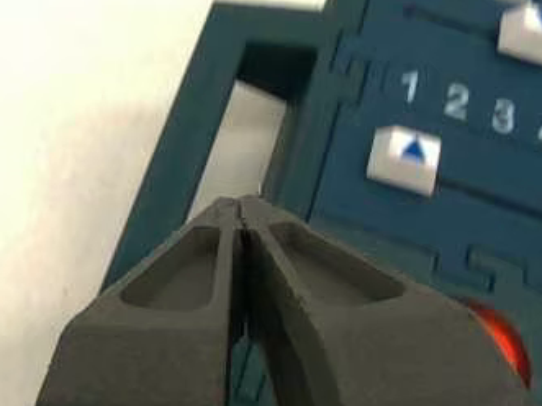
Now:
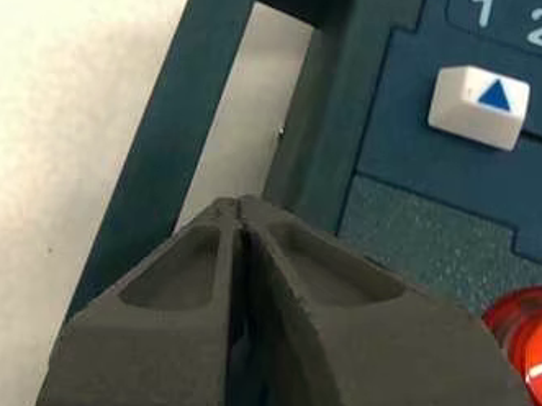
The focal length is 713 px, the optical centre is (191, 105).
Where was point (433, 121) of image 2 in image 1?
[370, 174]
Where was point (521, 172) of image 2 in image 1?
[440, 212]
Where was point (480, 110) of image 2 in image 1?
[404, 163]
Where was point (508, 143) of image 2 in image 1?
[427, 190]
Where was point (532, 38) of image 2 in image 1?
[448, 110]
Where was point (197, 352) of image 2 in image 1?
on the gripper
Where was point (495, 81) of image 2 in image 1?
[413, 139]
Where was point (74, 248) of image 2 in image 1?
[85, 291]
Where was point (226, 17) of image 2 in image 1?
[211, 94]
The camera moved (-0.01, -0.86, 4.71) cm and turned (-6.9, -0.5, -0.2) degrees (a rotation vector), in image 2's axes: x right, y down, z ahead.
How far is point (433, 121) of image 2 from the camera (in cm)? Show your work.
Match in image 1: (370, 174)
Lens distortion: small
Corrected for the turn = (370, 174) rotated by (6.9, 0.5, 0.2) degrees = (376, 89)
Parallax in x = 376 − 433 = -57 px
Pixels from centre = 376 − 191 = 185 px
Depth = (focal length × move right − pixels from centre × move ahead) / parallax = (713 × (-0.01) − 185 × 4.71) / (-57) = (-7.13 − 871.35) / (-57) = -878.48 / (-57) = 15.4 cm
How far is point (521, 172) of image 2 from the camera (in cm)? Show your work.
Match in image 1: (440, 212)
Lens distortion: small
Corrected for the turn = (440, 212) rotated by (6.9, 0.5, 0.2) degrees = (444, 126)
Parallax in x = 444 − 521 = -77 px
Pixels from centre = 444 − 191 = 253 px
Depth = (focal length × move right − pixels from centre × move ahead) / parallax = (713 × (-0.01) − 253 × 4.71) / (-77) = (-7.13 − 1191.63) / (-77) = -1198.76 / (-77) = 15.6 cm
